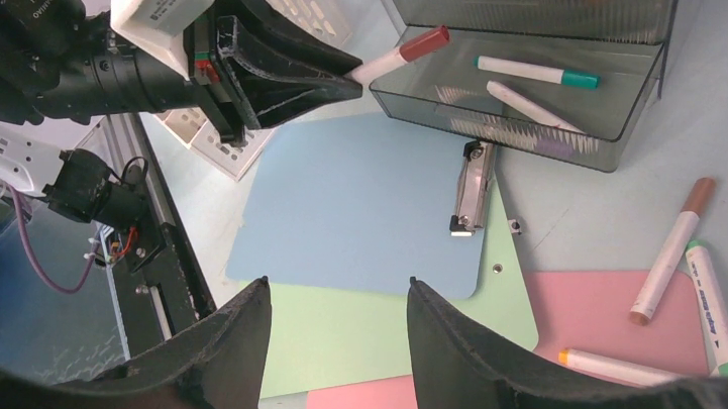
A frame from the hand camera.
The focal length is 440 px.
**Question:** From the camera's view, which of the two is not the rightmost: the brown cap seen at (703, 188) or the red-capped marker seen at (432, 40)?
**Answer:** the red-capped marker

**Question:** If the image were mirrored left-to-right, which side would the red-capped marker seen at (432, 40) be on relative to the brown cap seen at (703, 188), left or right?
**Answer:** right

